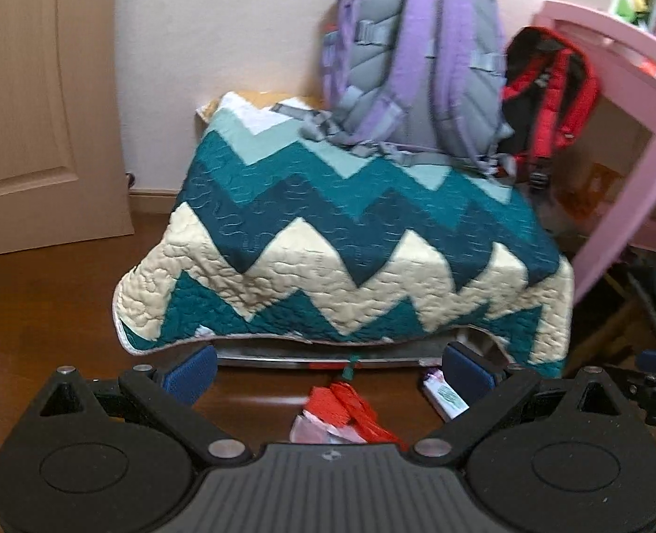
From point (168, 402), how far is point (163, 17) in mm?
791

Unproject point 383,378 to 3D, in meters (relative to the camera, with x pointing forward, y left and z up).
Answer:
(0.710, -0.116, -0.236)

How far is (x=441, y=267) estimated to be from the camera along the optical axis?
427 mm

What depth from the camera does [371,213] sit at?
0.46m

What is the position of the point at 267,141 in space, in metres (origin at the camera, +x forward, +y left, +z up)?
(0.544, 0.100, 0.204)

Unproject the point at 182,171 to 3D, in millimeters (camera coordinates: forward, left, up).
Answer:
(840, 380, 247)

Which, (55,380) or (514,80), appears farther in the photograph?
(514,80)

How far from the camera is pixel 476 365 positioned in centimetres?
10.7

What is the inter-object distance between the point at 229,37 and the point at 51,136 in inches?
18.10

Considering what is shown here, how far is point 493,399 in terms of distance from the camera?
0.08 meters

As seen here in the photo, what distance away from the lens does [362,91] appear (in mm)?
537

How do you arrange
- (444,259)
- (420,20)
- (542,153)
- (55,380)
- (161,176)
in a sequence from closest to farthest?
(55,380)
(444,259)
(420,20)
(542,153)
(161,176)

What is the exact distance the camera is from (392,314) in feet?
1.54

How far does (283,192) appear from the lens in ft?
1.49

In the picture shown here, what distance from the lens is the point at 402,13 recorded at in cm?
47.1

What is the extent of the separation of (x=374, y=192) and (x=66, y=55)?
67.4cm

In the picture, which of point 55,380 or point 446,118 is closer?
point 55,380

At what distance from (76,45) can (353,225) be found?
0.66 meters

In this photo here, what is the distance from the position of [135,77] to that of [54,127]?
22.3 centimetres

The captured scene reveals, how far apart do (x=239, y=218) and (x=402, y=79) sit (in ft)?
1.18

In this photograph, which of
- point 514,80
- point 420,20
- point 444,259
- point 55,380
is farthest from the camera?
point 514,80

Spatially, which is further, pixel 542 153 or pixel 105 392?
pixel 542 153

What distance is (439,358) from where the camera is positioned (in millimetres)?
644
